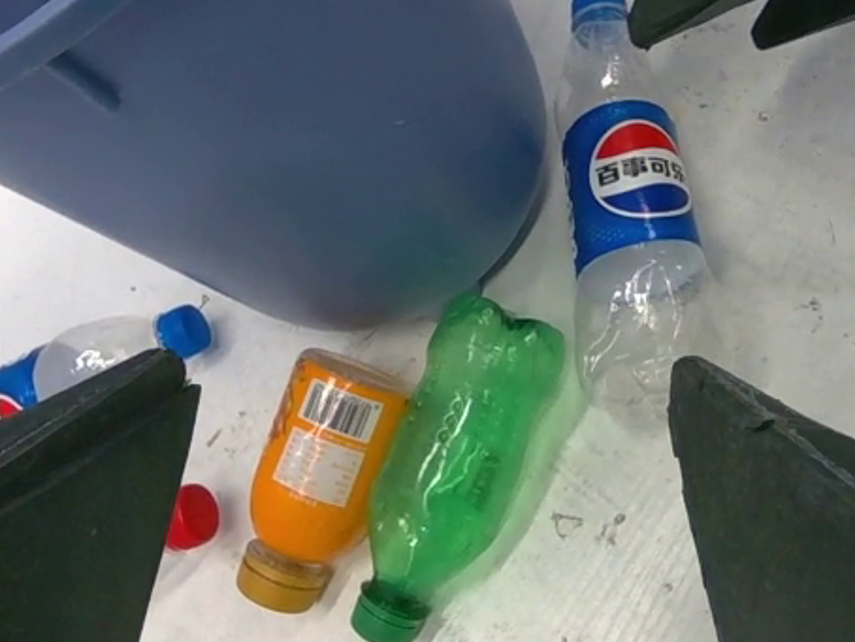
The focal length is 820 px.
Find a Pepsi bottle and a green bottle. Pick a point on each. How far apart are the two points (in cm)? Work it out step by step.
Pepsi bottle: pixel (643, 315), depth ≈ 35.2 cm
Green bottle: pixel (488, 388), depth ≈ 35.5 cm
Difference in the image plane ≈ 7.4 cm
Depth difference = 35.5 - 35.2 = 0.3 cm
Straight-line distance = √(difference in the image plane² + depth difference²) = √(7.4² + 0.3²) = 7.4 cm
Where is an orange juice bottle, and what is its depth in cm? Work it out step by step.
Pixel: (343, 403)
Opposite edges: (257, 466), (366, 502)
Apparent span = √((366 - 257)² + (502 - 466)²) = 115 px
Real span ≈ 5.3 cm
Distance from the camera = focal length × real span / apparent span = 820 × 5.3 / 115 = 37.8 cm
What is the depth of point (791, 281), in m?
0.374
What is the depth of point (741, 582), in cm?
11.1
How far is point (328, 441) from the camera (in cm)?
36.8
